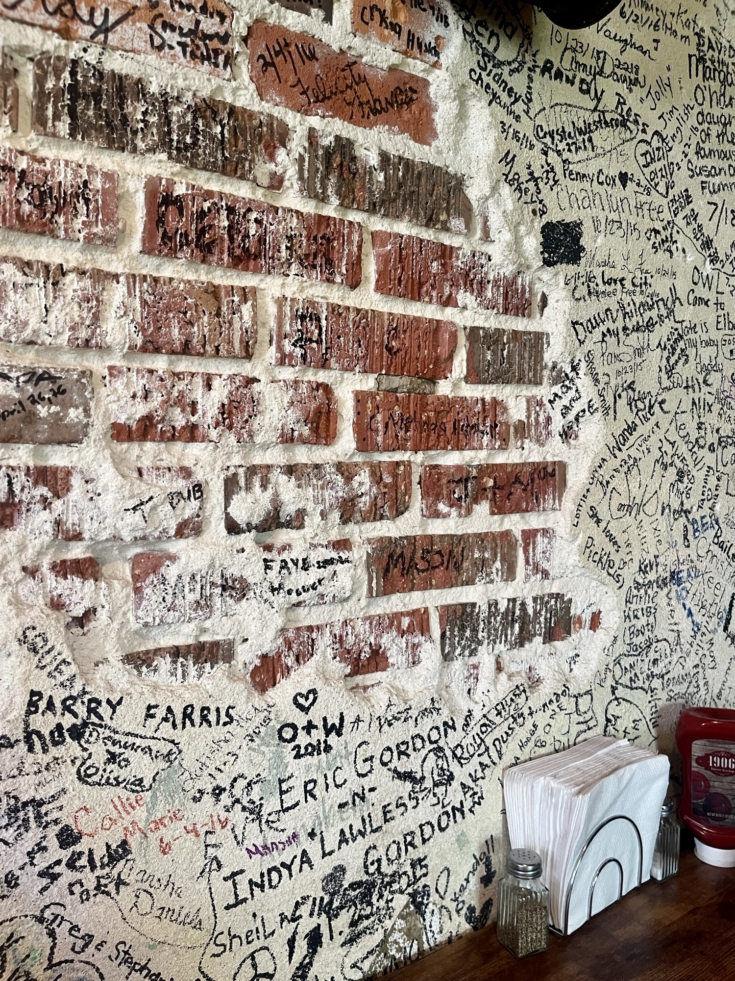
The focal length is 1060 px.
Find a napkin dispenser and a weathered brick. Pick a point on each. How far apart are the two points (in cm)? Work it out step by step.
Napkin dispenser: pixel (602, 871), depth ≈ 92.4 cm
Weathered brick: pixel (155, 120), depth ≈ 73.1 cm
Offset across the image ≈ 68.3 cm
Depth offset = 92.4 − 73.1 = 19.3 cm
Total distance = √(offset across the image² + depth offset²) = √(68.3² + 19.3²) = 71.0 cm
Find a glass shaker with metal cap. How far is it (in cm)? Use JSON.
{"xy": [522, 904], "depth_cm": 86.6}
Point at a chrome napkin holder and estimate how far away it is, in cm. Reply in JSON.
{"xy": [599, 871], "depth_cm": 91.8}
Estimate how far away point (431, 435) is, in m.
0.87
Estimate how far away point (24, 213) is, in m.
0.69
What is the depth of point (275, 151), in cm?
78.1
